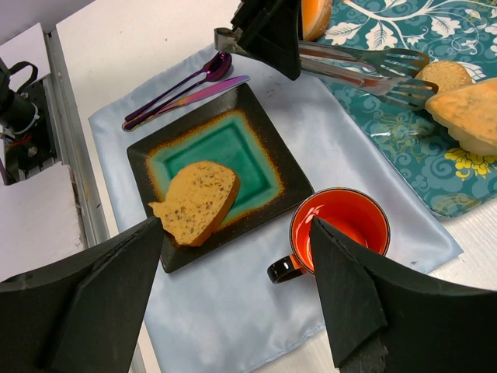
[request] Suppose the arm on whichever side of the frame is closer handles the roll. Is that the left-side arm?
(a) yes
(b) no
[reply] (b) no
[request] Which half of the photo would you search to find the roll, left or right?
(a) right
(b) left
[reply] (a) right
